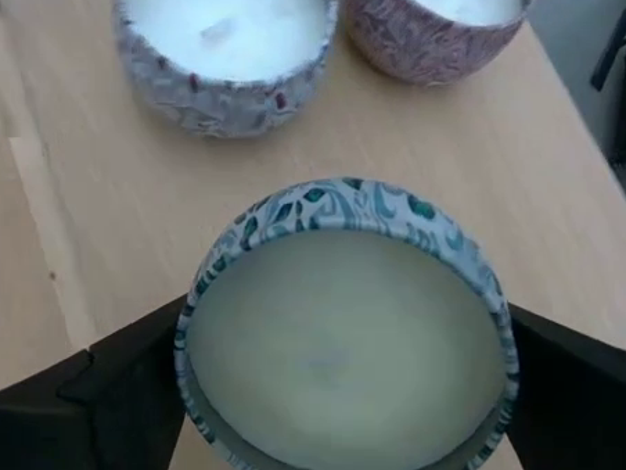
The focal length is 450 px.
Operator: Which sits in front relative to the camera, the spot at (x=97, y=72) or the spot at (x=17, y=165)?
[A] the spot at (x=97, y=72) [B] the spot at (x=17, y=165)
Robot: A
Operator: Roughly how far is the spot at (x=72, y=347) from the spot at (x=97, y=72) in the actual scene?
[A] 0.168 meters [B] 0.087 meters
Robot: A
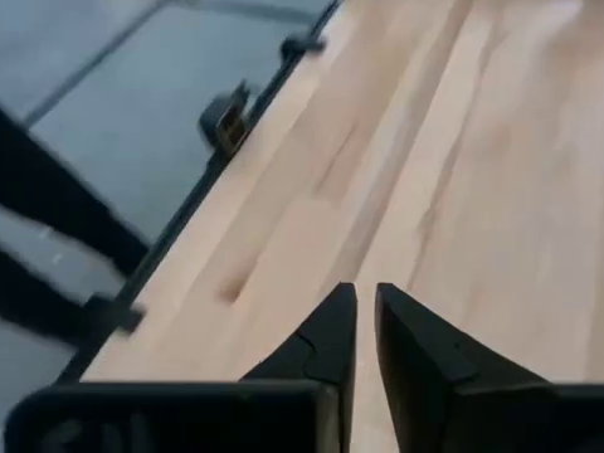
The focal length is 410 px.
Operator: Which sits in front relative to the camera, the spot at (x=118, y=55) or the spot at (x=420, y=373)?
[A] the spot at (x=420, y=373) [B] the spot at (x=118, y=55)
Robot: A
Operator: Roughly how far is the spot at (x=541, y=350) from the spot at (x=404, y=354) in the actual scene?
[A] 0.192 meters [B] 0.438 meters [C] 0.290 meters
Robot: C
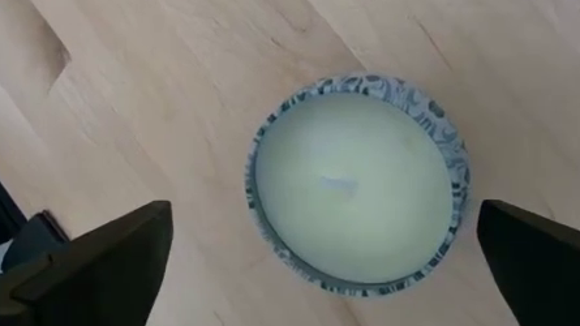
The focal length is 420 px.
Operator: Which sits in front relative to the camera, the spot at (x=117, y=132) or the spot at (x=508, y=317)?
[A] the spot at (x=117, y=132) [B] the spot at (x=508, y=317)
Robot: B
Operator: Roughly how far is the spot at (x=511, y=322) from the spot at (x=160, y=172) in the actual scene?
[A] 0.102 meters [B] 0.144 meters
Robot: B
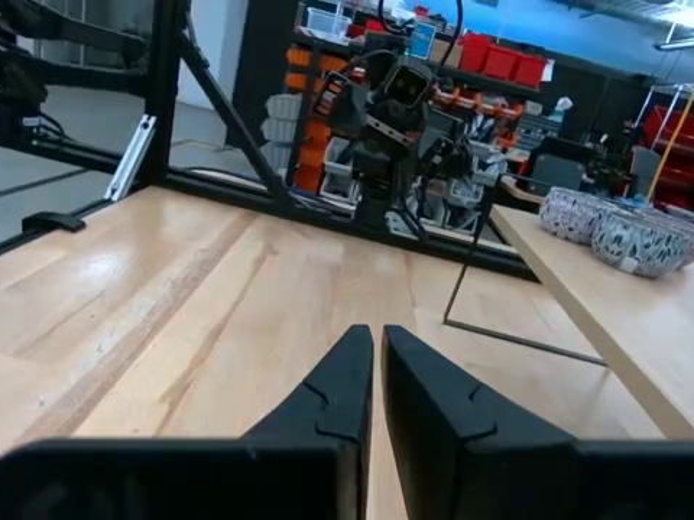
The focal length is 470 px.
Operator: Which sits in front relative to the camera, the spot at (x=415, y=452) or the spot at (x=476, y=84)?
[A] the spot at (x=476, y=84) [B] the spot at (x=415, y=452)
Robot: B
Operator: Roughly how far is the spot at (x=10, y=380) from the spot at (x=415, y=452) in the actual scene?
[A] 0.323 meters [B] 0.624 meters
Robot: A
